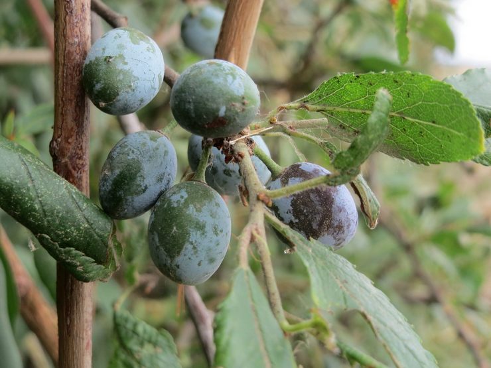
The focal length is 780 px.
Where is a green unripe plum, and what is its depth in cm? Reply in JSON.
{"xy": [189, 233], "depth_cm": 16.8}
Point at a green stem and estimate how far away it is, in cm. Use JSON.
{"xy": [260, 228], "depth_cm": 15.6}
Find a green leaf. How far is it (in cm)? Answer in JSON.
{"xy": [411, 115], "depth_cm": 17.0}
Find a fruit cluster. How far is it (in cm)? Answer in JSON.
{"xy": [156, 159], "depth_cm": 18.1}
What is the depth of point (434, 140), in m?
0.17
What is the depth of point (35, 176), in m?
0.17
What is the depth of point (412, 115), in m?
0.17
